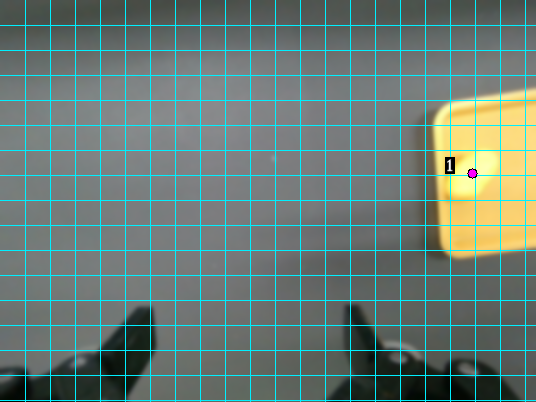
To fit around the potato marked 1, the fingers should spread 5.7 cm.
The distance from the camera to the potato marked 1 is 50.0 cm.
